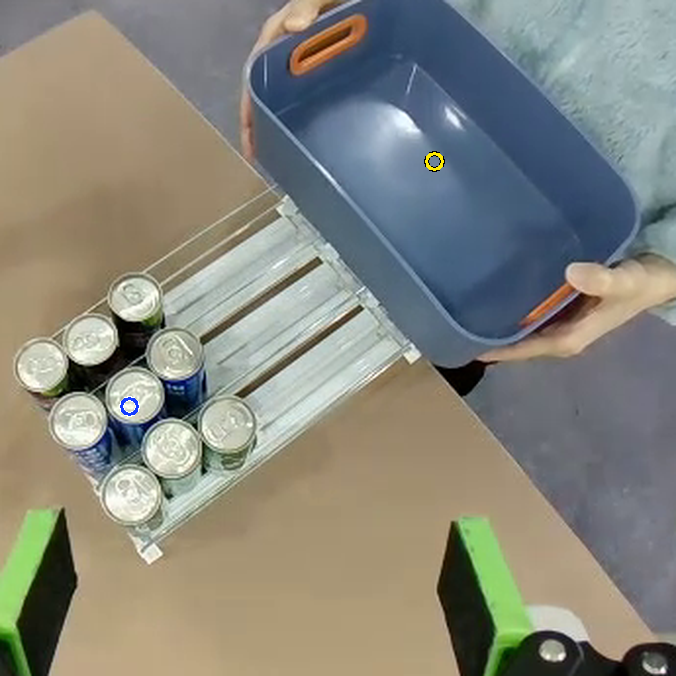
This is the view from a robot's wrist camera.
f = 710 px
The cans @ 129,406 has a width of 5.0 centimeters.
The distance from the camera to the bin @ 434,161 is 62.5 centimeters.
